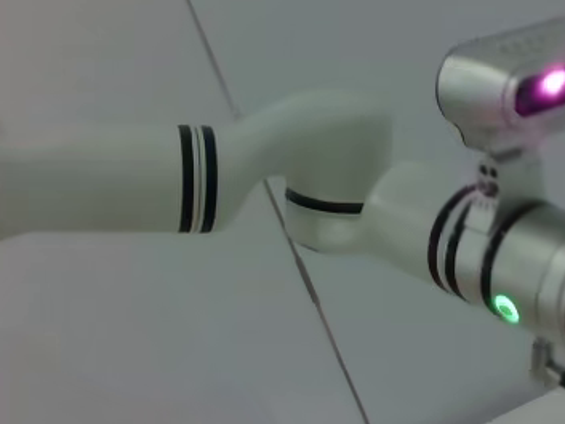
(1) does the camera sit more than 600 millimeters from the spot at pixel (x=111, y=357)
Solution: Yep.
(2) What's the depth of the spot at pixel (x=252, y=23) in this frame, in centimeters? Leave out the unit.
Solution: 87.4
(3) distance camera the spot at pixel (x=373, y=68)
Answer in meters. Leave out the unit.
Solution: 0.894
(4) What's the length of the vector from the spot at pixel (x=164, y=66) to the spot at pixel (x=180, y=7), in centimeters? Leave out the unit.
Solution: 5.3
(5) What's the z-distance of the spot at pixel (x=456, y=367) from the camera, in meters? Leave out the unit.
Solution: 0.921
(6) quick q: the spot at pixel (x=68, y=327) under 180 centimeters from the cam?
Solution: Yep.
